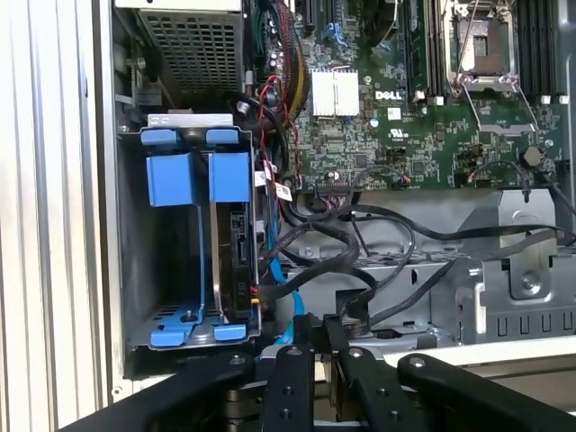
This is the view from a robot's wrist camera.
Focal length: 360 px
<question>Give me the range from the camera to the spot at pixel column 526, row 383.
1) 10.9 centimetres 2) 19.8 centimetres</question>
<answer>2) 19.8 centimetres</answer>
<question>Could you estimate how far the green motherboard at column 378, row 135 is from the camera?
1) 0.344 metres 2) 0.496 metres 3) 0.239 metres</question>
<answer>1) 0.344 metres</answer>
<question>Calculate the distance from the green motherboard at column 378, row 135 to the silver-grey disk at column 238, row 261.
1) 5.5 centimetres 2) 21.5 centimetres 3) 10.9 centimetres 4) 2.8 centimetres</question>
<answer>2) 21.5 centimetres</answer>
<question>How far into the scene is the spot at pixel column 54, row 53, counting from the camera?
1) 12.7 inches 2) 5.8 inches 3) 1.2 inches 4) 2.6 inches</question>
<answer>1) 12.7 inches</answer>
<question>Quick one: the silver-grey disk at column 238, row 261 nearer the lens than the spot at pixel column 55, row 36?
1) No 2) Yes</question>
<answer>2) Yes</answer>
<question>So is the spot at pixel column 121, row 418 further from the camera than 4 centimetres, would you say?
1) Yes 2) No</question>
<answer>1) Yes</answer>
